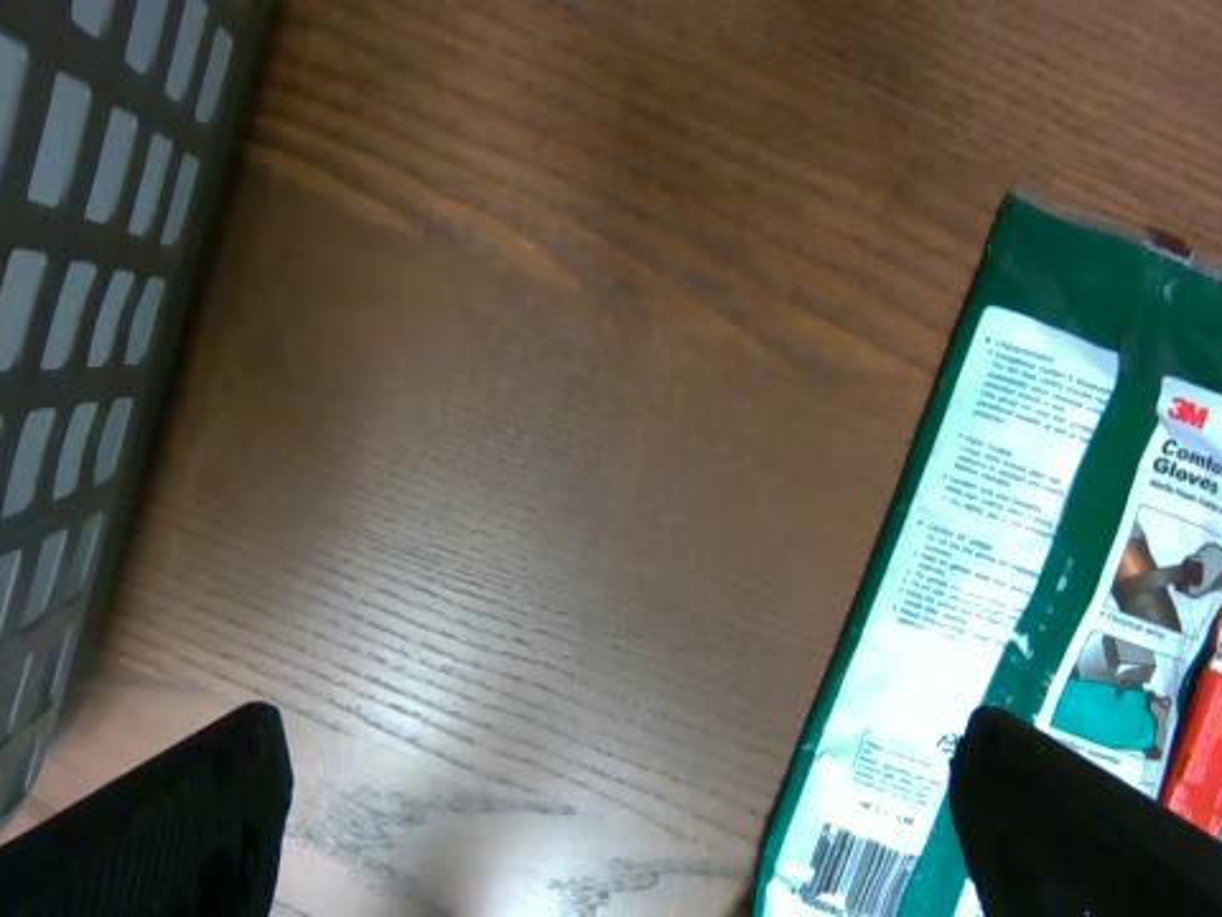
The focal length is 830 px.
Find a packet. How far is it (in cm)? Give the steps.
Location: (1108, 436)
Edge pixels: (878, 547), (1187, 664)
Size in the image = √((1187 − 878)² + (664 − 547)²) = 330 px
Actual size ≈ 11.9 cm
Distance from the camera = focal length × actual size ÷ size in the image = 830 × 11.9 ÷ 330 = 29.9 cm
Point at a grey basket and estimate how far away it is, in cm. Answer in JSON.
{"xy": [16, 123], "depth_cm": 15.2}
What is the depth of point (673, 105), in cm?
28.7
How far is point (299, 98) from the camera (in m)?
0.282
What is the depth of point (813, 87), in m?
0.288
